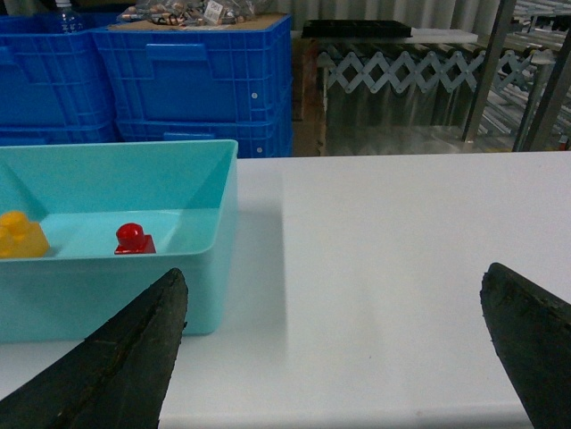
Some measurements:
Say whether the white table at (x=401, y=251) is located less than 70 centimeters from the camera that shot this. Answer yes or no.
Yes.
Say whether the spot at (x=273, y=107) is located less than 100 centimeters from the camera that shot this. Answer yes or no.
Yes.
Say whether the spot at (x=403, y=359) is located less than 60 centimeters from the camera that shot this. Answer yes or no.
Yes.
